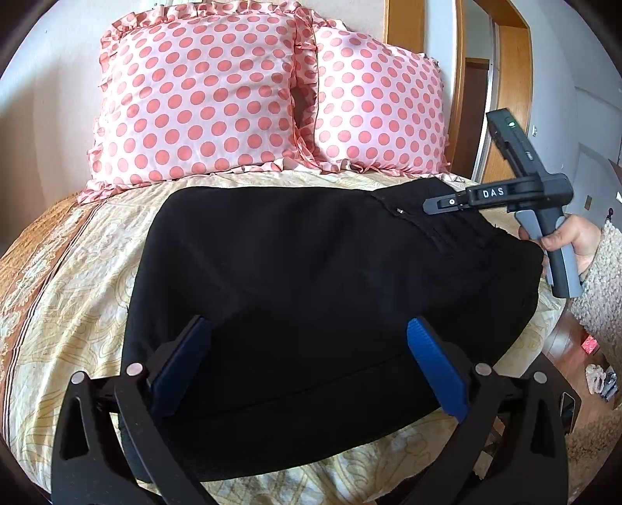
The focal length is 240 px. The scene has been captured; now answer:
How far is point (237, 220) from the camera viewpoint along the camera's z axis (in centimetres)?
16.2

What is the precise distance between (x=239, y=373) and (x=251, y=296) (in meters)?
0.044

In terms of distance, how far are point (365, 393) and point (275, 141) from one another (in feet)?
1.440

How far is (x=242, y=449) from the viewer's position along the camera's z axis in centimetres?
6.9

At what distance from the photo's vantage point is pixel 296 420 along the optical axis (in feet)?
0.269

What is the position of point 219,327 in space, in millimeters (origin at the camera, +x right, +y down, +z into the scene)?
(-45, 36, 110)

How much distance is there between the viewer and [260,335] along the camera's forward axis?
111 millimetres

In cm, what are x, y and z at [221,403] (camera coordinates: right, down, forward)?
(-3.8, 6.3, 8.3)

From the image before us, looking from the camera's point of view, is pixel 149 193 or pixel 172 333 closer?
pixel 172 333

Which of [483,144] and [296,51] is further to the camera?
[483,144]

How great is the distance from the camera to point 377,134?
0.456 m

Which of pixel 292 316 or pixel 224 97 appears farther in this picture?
pixel 224 97

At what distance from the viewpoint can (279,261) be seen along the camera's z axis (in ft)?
0.473

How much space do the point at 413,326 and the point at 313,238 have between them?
87 mm

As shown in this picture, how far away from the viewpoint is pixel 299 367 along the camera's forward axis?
0.101 m

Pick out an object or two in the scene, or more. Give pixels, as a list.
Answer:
- cream patterned bedsheet (77, 279)

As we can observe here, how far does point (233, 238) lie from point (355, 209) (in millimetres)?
105

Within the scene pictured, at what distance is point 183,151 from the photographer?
1.169 feet
